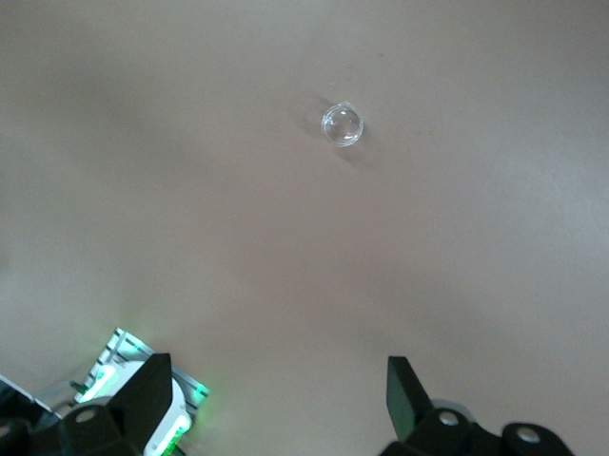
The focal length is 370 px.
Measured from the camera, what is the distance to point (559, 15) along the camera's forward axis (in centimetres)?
41.4

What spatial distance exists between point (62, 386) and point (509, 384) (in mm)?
789

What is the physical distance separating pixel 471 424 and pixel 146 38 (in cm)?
56.5

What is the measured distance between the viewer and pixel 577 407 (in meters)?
0.543

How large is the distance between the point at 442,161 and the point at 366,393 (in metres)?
0.382

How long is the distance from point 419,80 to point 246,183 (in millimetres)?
265

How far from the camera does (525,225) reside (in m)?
0.483

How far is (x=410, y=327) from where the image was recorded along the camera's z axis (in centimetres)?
54.9

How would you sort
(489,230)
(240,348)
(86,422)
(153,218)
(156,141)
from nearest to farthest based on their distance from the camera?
(86,422), (489,230), (156,141), (153,218), (240,348)

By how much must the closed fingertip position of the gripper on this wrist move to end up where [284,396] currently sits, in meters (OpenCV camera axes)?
(-0.026, 0.223, 0.457)

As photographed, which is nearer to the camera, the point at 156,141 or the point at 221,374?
the point at 156,141

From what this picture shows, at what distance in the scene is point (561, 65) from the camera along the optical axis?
427 mm

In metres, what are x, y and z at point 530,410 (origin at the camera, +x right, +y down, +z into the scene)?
(0.341, 0.277, 0.556)

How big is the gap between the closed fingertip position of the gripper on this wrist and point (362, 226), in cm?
37.1

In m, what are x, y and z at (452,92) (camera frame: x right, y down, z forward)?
(0.180, -0.170, 0.453)

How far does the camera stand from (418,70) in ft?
1.483

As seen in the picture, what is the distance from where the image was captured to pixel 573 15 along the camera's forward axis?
1.352 ft

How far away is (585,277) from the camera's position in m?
0.490

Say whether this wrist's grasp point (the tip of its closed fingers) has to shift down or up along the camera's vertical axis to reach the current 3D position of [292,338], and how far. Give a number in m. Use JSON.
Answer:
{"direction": "down", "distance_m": 0.114}

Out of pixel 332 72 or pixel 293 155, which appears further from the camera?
pixel 293 155

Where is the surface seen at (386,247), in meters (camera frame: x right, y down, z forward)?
(0.113, 0.025, 0.521)

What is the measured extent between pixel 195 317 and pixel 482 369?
1.496 ft

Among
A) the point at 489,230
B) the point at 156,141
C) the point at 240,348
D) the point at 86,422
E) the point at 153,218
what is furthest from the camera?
the point at 240,348

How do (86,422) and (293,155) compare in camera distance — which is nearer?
(86,422)

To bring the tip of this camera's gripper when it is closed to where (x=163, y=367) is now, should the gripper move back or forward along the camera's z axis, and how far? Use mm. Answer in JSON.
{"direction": "back", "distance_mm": 24}

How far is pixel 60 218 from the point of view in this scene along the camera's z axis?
593 millimetres

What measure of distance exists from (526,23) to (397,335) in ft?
1.437
